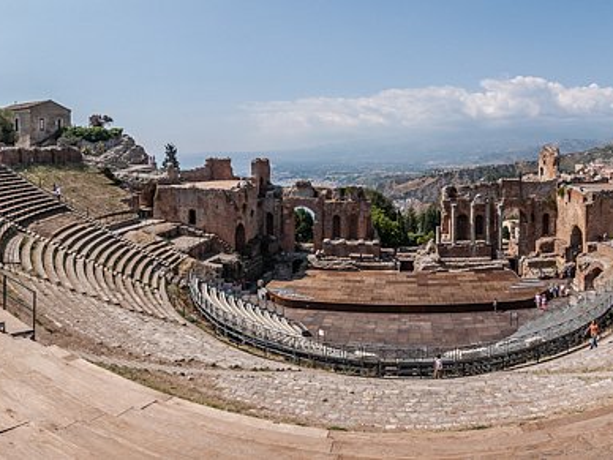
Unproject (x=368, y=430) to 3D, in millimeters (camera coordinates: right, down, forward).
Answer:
(681, 2102, 7700)

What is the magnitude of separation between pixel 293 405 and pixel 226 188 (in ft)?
95.2

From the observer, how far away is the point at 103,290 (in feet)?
65.0

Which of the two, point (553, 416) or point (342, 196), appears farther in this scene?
point (342, 196)

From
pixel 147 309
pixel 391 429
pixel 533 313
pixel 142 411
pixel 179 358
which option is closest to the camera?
pixel 142 411

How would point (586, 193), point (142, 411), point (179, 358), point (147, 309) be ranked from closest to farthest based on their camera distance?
point (142, 411) < point (179, 358) < point (147, 309) < point (586, 193)

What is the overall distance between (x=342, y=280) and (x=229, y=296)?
8292 millimetres

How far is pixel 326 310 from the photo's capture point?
28613 mm

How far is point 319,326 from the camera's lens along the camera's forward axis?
25942 millimetres

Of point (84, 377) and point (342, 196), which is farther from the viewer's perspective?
point (342, 196)

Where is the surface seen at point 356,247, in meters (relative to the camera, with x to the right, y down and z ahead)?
(2.78, 0.91, 38.96)

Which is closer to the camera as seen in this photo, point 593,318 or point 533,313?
point 593,318

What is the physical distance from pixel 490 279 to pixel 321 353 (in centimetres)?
1863

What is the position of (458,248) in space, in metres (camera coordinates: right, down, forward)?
(8.16, 1.00, 38.23)

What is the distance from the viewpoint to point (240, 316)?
2221 cm

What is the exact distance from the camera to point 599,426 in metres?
6.19

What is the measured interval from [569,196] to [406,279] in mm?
11283

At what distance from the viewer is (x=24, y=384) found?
7.01m

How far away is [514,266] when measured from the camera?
39.0 meters

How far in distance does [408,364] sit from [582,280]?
1731cm

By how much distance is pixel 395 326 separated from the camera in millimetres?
25678

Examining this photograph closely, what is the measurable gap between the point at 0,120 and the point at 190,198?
94.4ft

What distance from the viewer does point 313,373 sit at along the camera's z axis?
41.8ft
